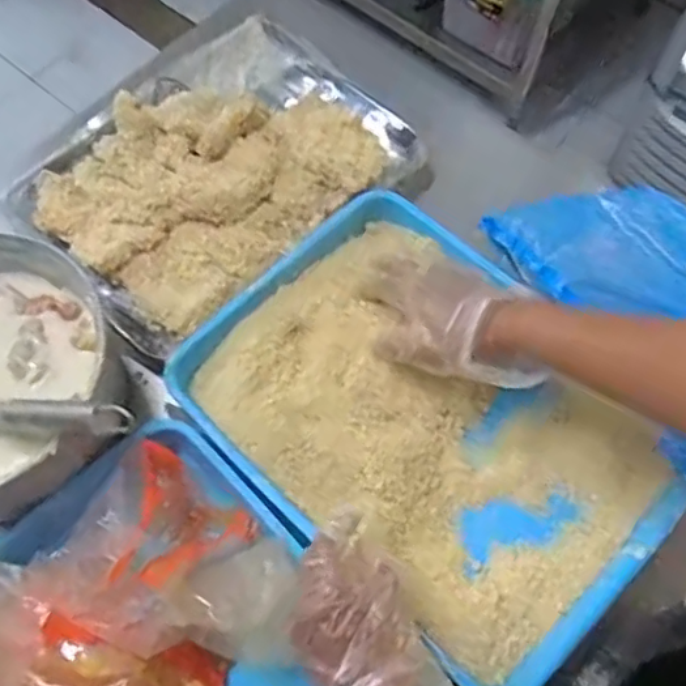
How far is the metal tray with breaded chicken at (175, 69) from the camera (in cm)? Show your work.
Endpoints: (107, 319), (390, 109)
Real size: about 36.9 cm
Apparent size = sqrt((390 - 107)^2 + (319 - 109)^2) = 352 px
Focal length: about 730 px
Depth = focal length * real size / apparent size = 730 * 36.9 / 352 = 76.5 cm
